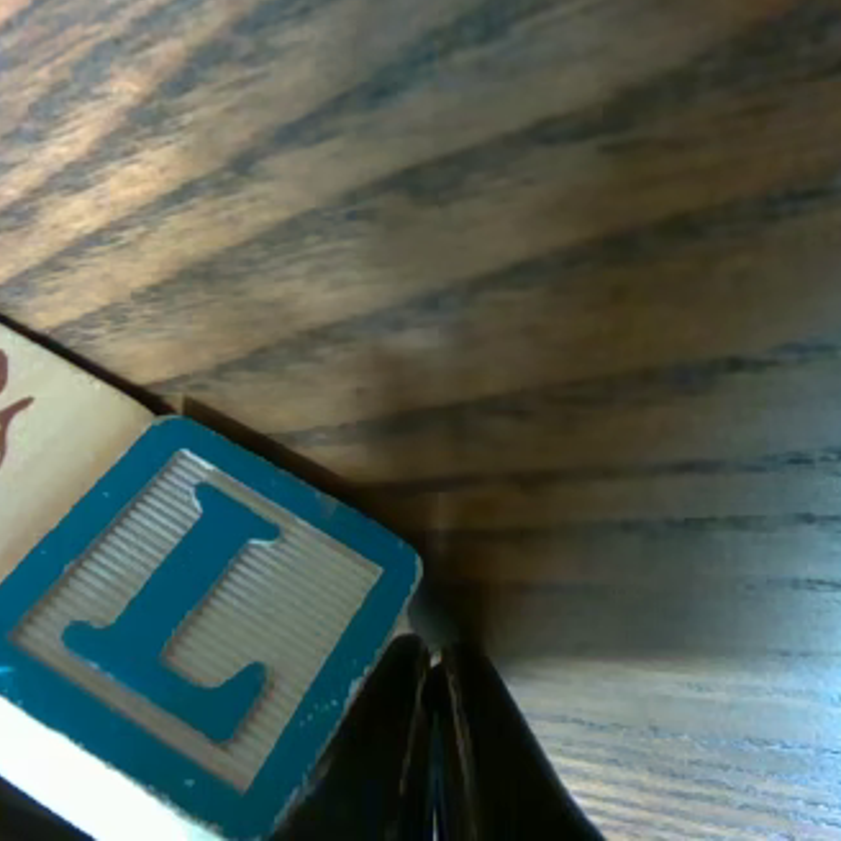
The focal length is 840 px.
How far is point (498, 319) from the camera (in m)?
0.061
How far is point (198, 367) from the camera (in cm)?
8.0
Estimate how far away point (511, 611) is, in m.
0.086
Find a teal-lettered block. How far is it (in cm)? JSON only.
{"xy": [178, 634], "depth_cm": 7.0}
